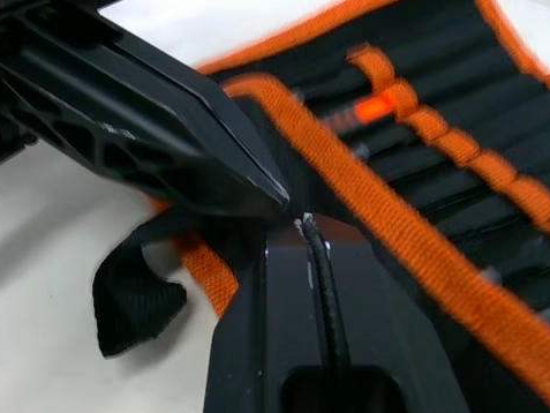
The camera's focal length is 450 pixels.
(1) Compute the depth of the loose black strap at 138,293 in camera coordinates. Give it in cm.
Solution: 11.7 centimetres.
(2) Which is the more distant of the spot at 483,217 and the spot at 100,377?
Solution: The spot at 483,217.
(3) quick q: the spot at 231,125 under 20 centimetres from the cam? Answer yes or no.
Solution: Yes
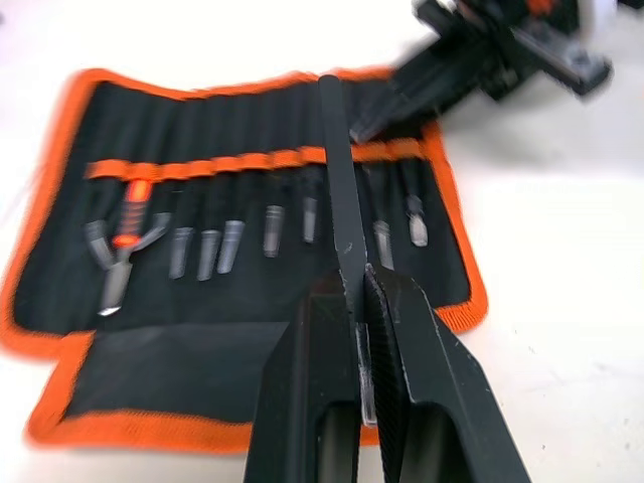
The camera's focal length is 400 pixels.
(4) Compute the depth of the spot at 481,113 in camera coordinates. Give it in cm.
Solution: 21.5 centimetres.
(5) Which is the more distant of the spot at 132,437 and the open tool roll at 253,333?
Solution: The open tool roll at 253,333.
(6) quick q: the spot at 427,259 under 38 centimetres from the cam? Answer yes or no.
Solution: Yes
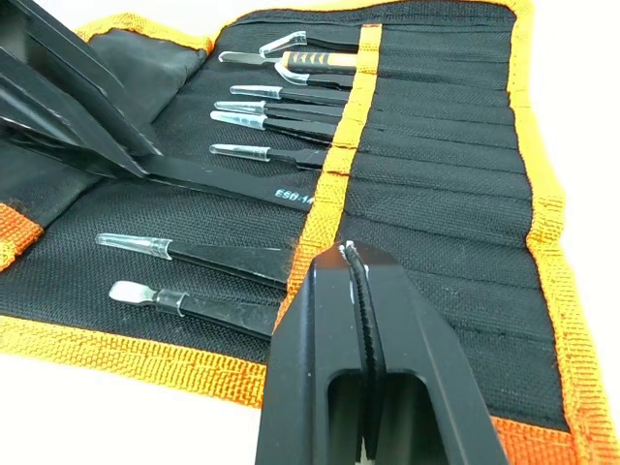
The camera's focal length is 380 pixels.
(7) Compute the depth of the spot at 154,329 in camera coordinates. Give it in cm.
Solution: 10.5 centimetres.
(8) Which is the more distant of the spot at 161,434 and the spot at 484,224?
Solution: The spot at 484,224.
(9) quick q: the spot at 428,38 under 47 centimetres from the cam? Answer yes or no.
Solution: Yes
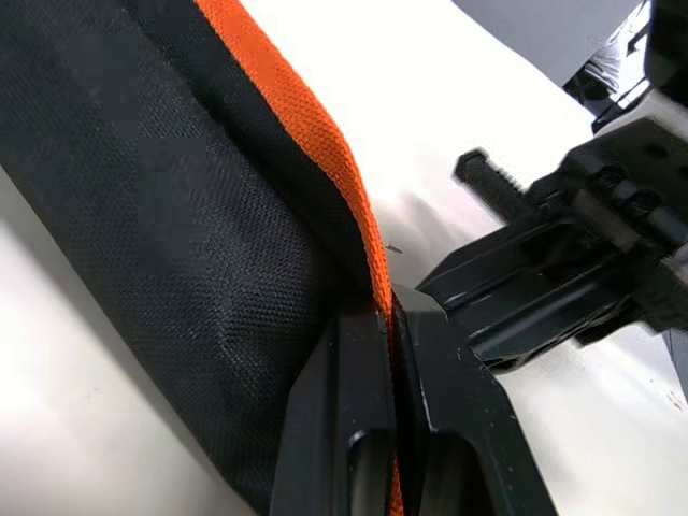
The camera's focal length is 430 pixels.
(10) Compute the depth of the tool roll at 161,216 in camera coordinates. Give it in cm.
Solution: 8.4 centimetres.
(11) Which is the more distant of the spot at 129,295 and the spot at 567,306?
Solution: The spot at 567,306.
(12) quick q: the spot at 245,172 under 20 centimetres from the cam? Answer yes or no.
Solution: Yes
